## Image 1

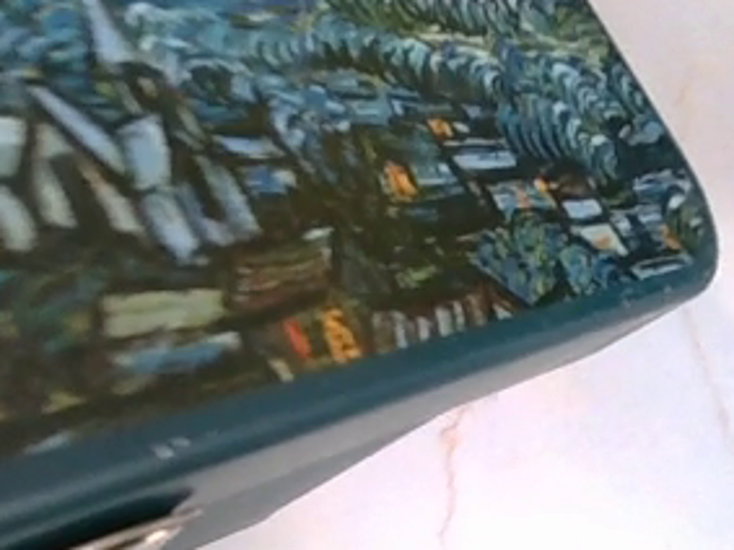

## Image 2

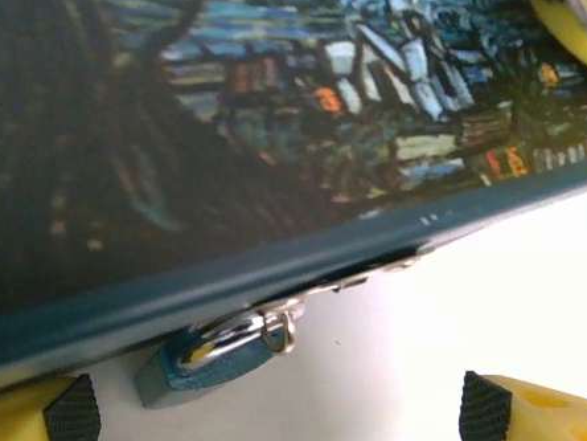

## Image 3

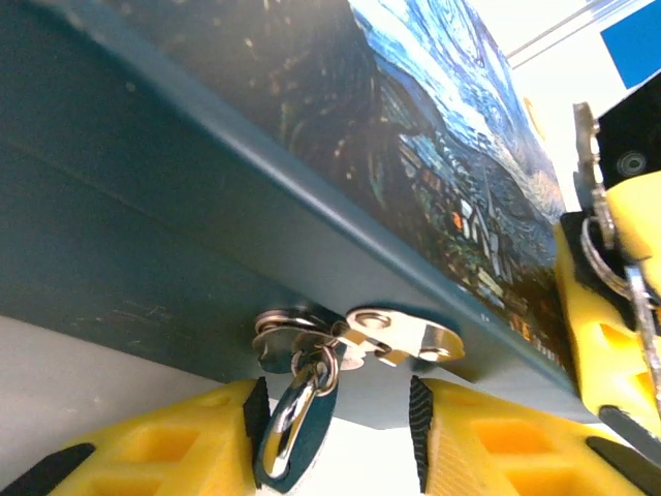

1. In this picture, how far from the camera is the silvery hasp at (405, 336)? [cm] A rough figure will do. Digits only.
6
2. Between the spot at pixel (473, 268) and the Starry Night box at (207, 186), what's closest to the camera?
Starry Night box at (207, 186)
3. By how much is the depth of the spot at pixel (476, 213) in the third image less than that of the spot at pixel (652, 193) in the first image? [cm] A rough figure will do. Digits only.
3
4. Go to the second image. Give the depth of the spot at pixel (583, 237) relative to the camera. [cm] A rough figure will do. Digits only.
18
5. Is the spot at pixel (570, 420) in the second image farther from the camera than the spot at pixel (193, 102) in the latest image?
yes
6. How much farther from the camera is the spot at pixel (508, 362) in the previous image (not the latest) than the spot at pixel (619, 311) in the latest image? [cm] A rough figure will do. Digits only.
9
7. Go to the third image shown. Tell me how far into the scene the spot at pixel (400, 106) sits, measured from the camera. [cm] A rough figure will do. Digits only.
7
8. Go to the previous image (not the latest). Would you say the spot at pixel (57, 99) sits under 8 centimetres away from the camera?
yes
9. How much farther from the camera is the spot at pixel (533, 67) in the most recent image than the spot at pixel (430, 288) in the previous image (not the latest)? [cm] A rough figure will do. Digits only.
47
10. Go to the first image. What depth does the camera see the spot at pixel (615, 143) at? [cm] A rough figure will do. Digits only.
10
